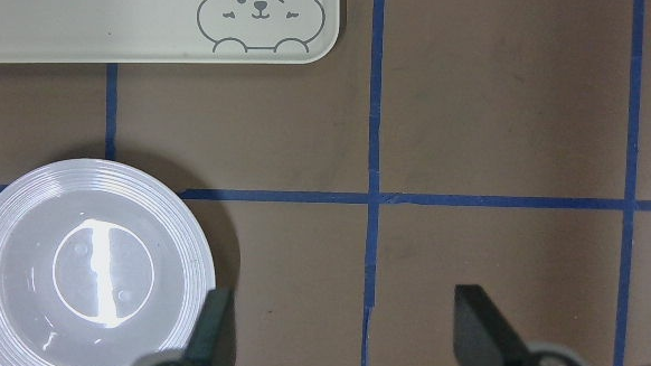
**Question:** Measure the sideways offset of the round white plate @ column 90, row 277 from the jaws. In cm, please. A rough figure will do. Answer in a sentence.
**Answer:** For the fingers to line up with the round white plate @ column 90, row 277, the hand should shift 21 centimeters to the left.

**Question:** How much further along its pointing direction must the tool tip go to reach the level of the round white plate @ column 90, row 277? In cm, please. A rough figure will do. Answer in a sentence.
**Answer:** Along the gripper's pointing direction, the round white plate @ column 90, row 277 lies ahead of the fingertips by 31 centimeters.

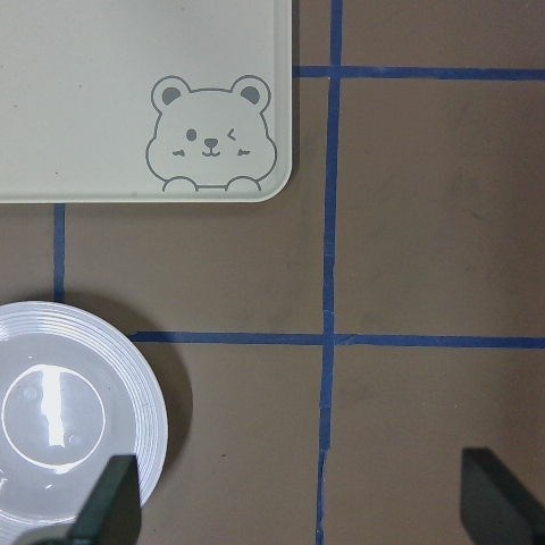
**Question:** Measure the sideways offset of the round white plate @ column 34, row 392 from the jaws. In cm, please. A rough figure will do. Answer in a sentence.
**Answer:** For the fingers to line up with the round white plate, the hand should shift 21 centimeters to the left.

**Question:** How much further along its pointing direction must the tool tip go to reach the level of the round white plate? In cm, please. A rough figure will do. Answer in a sentence.
**Answer:** Along the gripper's pointing direction, the round white plate lies ahead of the fingertips by 31 centimeters.

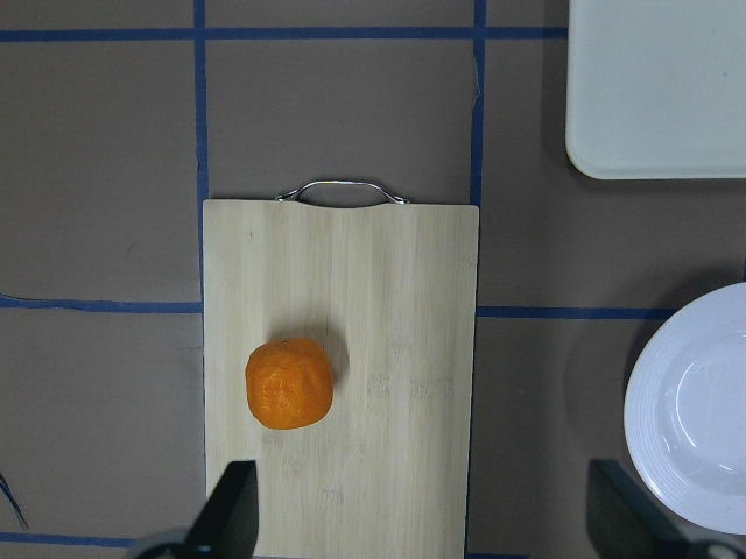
**Question:** Measure the sideways offset of the orange from the jaws. In cm, please. A rough figure will do. Answer in a sentence.
**Answer:** For the fingers to line up with the orange, the hand should shift 8 centimeters to the left.

**Question:** How much further along its pointing direction must the tool tip go to reach the level of the orange? In cm, please. A rough figure will do. Answer in a sentence.
**Answer:** Along the gripper's pointing direction, the orange lies ahead of the fingertips by 26 centimeters.

